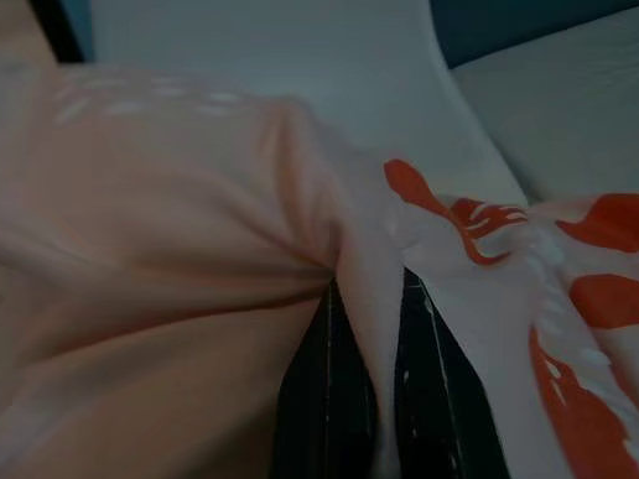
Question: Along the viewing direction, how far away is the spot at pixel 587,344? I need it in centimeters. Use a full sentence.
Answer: The distance from the camera to the spot at pixel 587,344 is 13.8 centimeters.

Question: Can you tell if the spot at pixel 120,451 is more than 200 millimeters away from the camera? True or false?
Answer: false

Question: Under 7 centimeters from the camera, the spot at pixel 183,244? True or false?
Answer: false

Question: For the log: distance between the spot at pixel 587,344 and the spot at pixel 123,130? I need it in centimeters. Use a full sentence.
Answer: Between the spot at pixel 587,344 and the spot at pixel 123,130, the distance is 13.6 centimeters.

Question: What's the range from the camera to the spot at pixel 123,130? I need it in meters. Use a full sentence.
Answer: In camera coordinates, the spot at pixel 123,130 has a depth of 0.127 meters.

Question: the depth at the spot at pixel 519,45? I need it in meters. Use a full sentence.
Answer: Looking through the camera, the spot at pixel 519,45 is about 0.849 meters away.

